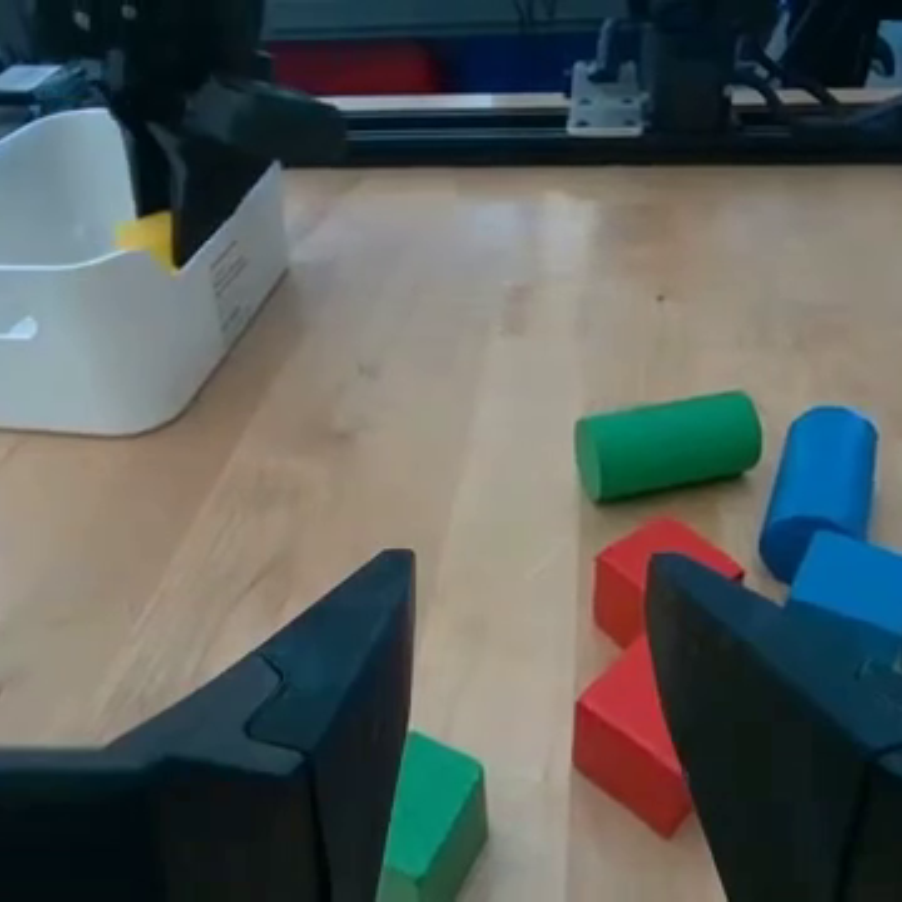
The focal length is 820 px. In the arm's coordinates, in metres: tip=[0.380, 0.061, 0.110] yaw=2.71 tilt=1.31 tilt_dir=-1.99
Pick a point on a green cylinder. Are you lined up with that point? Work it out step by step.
Green cylinder: at (667, 444)
Going straight down, the gripper lands: below the picture
Gap right in the picture ≈ 0.056 m
Gap up in the picture ≈ 0.155 m
Picture right, in the arm's axes = (cos(yaw), sin(yaw)) = (cos(2.71), sin(2.71)) = (-0.908, 0.418)
Picture up, in the arm's axes = (-sin(yaw), cos(yaw)) = (-0.418, -0.908)
Move = gap right × picture right + gap up × picture up = 0.056 × (-0.908, 0.418) + 0.155 × (-0.418, -0.908) = (-0.116, -0.117) m
Goal = tip + move = (0.380, 0.061) + (-0.116, -0.117) = (0.264, -0.056) m
Length of the move = √((-0.116)² + (-0.117)²) = 0.165 m
Lined up (within 0.02 m)? 0.165 ≥ 0.02, so no
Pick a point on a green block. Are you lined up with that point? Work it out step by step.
Green block: at (432, 815)
Going straight down, the gripper lands: below the picture
Gap right in the picture ≈ -0.022 m
Gap up in the picture ≈ 0.021 m
Picture right, in the arm's axes = (cos(yaw), sin(yaw)) = (cos(2.71), sin(2.71)) = (-0.908, 0.418)
Picture up, in the arm's axes = (-sin(yaw), cos(yaw)) = (-0.418, -0.908)
Move = gap right × picture right + gap up × picture up = -0.022 × (-0.908, 0.418) + 0.021 × (-0.418, -0.908) = (0.011, -0.028) m
Goal = tip + move = (0.380, 0.061) + (0.011, -0.028) = (0.391, 0.033) m
Length of the move = √(0.011² + (-0.028)²) = 0.030 m
Lined up (within 0.02 m)? 0.030 ≥ 0.02, so no
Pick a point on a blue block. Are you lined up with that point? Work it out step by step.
Blue block: at (853, 597)
Going straight down, the gripper lands: below the picture
Gap right in the picture ≈ 0.090 m
Gap up in the picture ≈ 0.078 m
Picture right, in the arm's axes = (cos(yaw), sin(yaw)) = (cos(2.71), sin(2.71)) = (-0.908, 0.418)
Picture up, in the arm's axes = (-sin(yaw), cos(yaw)) = (-0.418, -0.908)
Move = gap right × picture right + gap up × picture up = 0.090 × (-0.908, 0.418) + 0.078 × (-0.418, -0.908) = (-0.114, -0.033) m
Goal = tip + move = (0.380, 0.061) + (-0.114, -0.033) = (0.266, 0.028) m
Length of the move = √((-0.114)² + (-0.033)²) = 0.119 m
Lined up (within 0.02 m)? 0.119 ≥ 0.02, so no
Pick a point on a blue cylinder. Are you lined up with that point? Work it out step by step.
Blue cylinder: at (820, 489)
Going straight down, the gripper lands: below the picture
Gap right in the picture ≈ 0.097 m
Gap up in the picture ≈ 0.122 m
Picture right, in the arm's axes = (cos(yaw), sin(yaw)) = (cos(2.71), sin(2.71)) = (-0.908, 0.418)
Picture up, in the arm's axes = (-sin(yaw), cos(yaw)) = (-0.418, -0.908)
Move = gap right × picture right + gap up × picture up = 0.097 × (-0.908, 0.418) + 0.122 × (-0.418, -0.908) = (-0.139, -0.070) m
Goal = tip + move = (0.380, 0.061) + (-0.139, -0.070) = (0.241, -0.009) m
Length of the move = √((-0.139)² + (-0.070)²) = 0.156 m
Lined up (within 0.02 m)? 0.156 ≥ 0.02, so no
